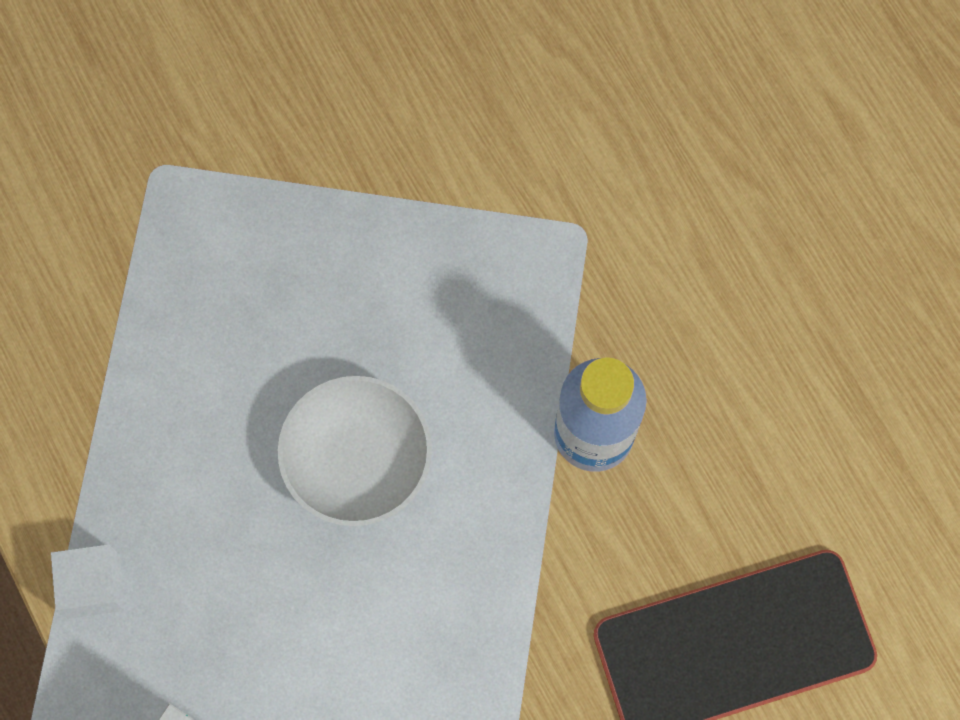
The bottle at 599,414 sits 105 cm from the camera.
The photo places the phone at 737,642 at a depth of 111 cm.
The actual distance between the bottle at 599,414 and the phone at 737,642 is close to 17 cm.
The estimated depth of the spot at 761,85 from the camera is 122 cm.
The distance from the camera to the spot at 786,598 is 112 cm.
